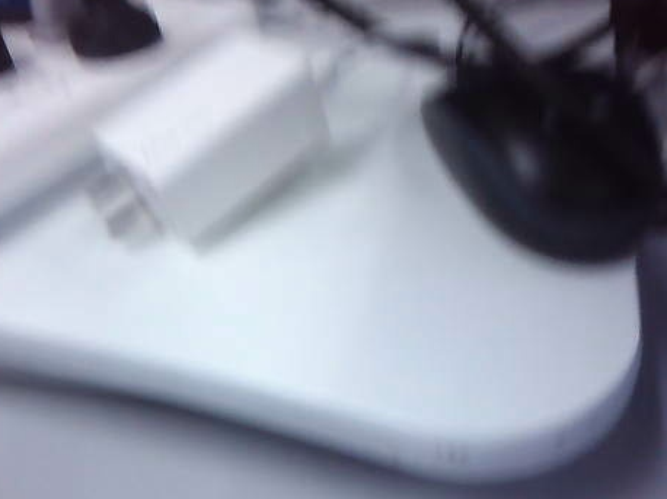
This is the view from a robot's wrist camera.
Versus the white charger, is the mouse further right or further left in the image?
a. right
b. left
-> a. right
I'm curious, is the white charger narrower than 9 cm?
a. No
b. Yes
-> b. Yes
